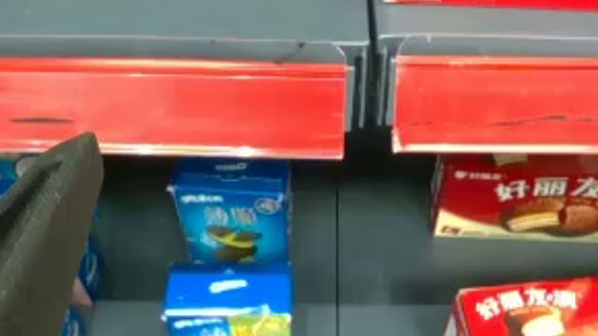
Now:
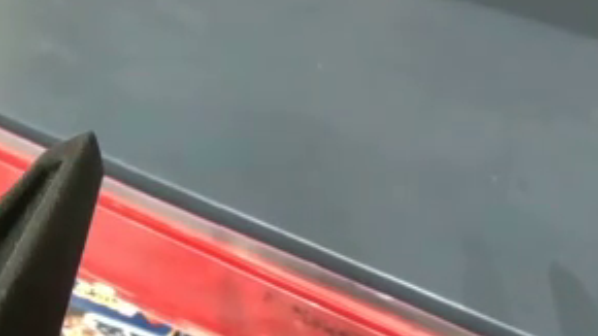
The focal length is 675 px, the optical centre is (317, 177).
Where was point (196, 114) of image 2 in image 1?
out of view
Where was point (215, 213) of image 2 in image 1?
out of view
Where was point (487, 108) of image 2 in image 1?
out of view
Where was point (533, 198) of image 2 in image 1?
out of view
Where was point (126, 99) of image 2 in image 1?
out of view
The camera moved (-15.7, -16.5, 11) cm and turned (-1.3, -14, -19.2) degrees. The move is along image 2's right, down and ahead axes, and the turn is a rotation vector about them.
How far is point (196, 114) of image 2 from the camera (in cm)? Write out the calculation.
Same point in image 1: out of view, so can't triangulate
Estimated depth ~ 24.9 cm
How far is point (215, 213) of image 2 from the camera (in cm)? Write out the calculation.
Same point in image 1: out of view, so can't triangulate
Estimated depth ~ 22.3 cm
